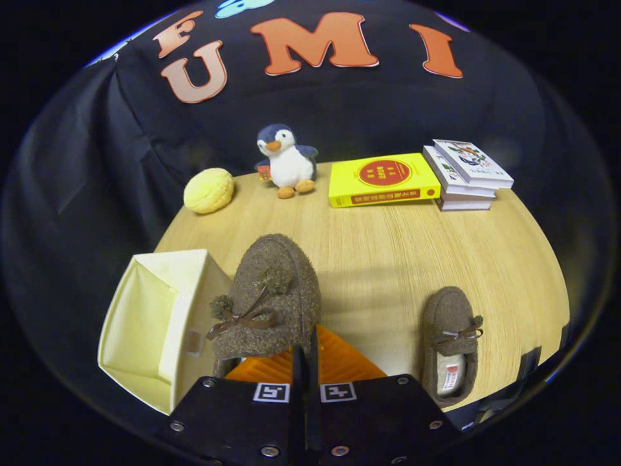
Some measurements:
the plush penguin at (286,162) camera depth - 538 millimeters
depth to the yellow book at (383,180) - 474 millimeters
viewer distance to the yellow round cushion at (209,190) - 556 millimeters
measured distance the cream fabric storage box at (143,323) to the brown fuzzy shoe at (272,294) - 355 millimeters
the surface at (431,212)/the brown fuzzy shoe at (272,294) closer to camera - the brown fuzzy shoe at (272,294)
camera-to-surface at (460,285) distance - 310 millimeters
